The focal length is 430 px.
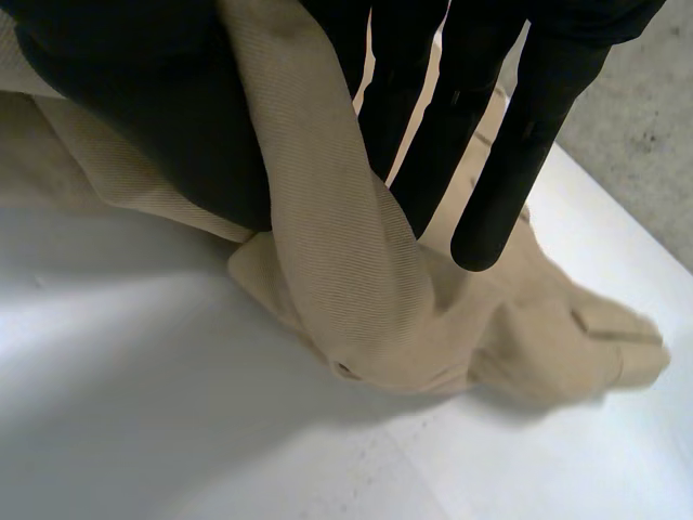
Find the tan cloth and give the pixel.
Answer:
[336,249]

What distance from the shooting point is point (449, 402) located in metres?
0.180

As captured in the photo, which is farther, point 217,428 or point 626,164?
point 626,164

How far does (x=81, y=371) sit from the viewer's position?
0.120 m

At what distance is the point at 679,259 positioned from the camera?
0.521 m

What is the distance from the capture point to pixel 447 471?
15.8 cm

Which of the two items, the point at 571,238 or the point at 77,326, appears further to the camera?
the point at 571,238

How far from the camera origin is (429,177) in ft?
0.449

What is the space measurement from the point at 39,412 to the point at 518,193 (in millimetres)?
142

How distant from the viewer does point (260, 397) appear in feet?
0.457

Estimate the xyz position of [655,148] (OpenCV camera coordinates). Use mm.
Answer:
(379, -130, 511)

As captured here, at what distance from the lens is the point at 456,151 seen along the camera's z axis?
0.133 meters

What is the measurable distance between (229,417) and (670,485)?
23.9cm

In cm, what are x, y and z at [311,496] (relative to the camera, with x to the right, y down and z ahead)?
(-0.9, 7.2, 12.8)

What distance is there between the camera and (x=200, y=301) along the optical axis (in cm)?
15.0

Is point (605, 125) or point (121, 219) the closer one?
point (121, 219)

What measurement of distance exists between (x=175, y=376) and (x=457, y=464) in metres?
0.109

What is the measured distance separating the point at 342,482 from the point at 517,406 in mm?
104
